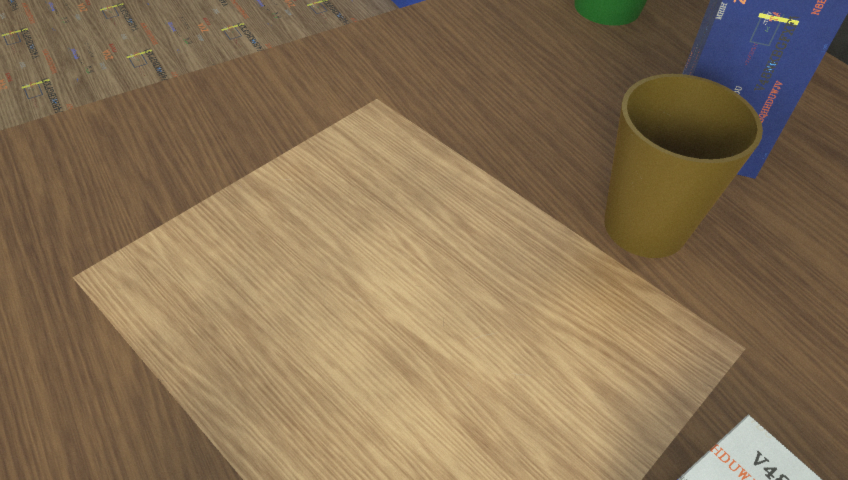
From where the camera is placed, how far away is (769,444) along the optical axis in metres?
0.330

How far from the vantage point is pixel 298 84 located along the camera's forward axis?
566 millimetres

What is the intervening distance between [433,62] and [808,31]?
0.286 metres

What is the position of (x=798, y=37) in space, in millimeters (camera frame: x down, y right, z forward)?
(-125, 231, 423)

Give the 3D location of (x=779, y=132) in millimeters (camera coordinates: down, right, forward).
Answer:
(-74, 246, 474)

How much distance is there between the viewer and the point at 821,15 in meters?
0.410

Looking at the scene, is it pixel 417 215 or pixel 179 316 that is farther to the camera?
pixel 417 215

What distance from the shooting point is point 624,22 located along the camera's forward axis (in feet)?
2.085

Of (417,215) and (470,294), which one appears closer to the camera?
(470,294)

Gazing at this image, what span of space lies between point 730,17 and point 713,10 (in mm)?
30

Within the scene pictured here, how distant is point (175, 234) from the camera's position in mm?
458

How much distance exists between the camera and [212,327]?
412mm

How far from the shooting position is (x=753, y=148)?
15.08 inches

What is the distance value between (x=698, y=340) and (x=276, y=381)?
0.829 feet

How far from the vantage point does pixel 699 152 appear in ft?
1.468

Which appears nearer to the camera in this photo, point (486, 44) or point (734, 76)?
point (734, 76)

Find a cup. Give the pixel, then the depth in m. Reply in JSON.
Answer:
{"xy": [666, 180], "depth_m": 0.393}
